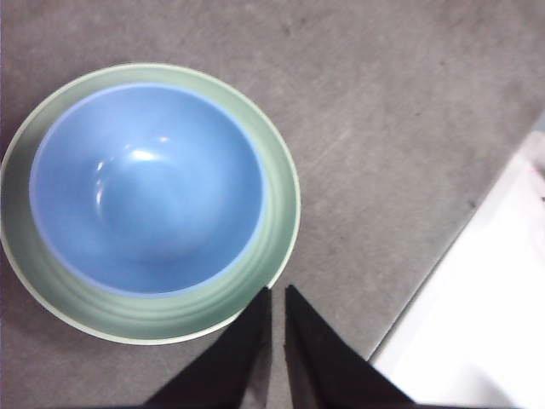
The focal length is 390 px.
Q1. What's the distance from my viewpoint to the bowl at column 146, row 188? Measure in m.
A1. about 0.291 m

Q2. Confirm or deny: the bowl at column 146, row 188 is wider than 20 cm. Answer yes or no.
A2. no

